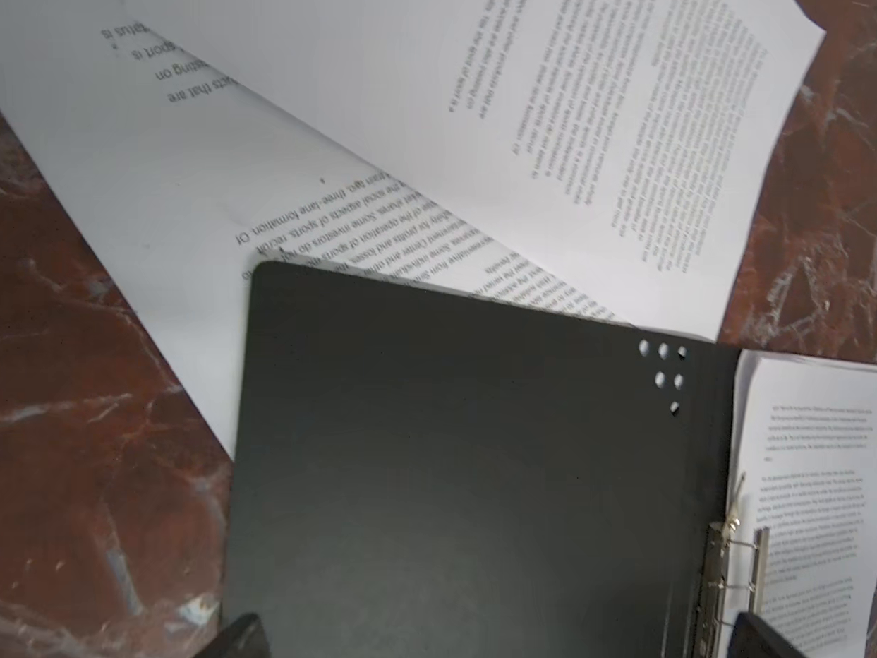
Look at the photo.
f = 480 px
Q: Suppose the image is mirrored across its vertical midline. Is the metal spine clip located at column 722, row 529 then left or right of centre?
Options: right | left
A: left
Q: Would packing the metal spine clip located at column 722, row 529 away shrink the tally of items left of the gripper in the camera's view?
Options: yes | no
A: no
